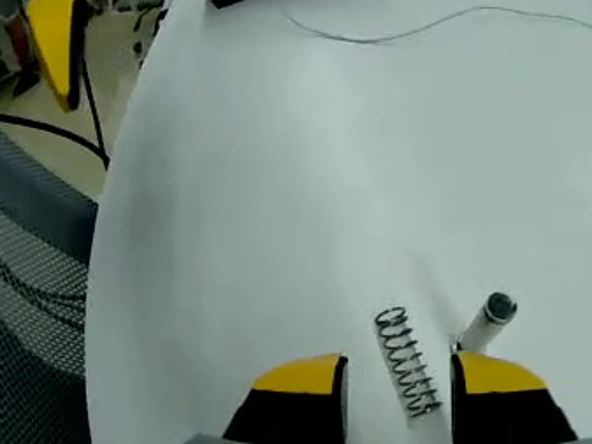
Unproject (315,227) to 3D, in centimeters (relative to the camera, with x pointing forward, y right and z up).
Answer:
(21.0, 1.1, -0.3)

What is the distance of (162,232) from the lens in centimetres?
22.7

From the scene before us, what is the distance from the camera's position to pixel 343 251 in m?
0.198

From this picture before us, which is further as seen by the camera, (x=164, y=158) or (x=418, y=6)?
(x=418, y=6)

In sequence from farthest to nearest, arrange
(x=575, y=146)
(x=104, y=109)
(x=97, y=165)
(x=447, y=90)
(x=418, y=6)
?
(x=104, y=109)
(x=97, y=165)
(x=418, y=6)
(x=447, y=90)
(x=575, y=146)

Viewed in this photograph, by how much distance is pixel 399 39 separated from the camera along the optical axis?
0.317 metres

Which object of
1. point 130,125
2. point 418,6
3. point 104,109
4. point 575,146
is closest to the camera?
point 575,146

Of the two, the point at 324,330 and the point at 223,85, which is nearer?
the point at 324,330

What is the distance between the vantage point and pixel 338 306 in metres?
0.181

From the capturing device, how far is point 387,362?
0.160m

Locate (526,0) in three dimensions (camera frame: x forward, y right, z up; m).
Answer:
(0.357, 0.291, 0.299)

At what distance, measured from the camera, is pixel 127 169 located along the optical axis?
0.268m

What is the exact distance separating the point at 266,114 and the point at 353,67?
0.298 feet

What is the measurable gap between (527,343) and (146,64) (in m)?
0.428

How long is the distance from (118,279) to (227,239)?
7.8 cm

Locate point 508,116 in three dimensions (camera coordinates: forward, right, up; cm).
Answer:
(23.4, 15.6, 7.9)

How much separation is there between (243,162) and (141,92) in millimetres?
171

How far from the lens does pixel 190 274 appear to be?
0.678ft

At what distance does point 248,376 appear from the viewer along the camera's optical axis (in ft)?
0.553

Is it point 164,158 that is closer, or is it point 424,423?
point 424,423

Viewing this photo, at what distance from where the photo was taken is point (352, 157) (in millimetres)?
236

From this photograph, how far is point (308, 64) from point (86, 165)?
1.626 metres

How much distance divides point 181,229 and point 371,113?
0.155m
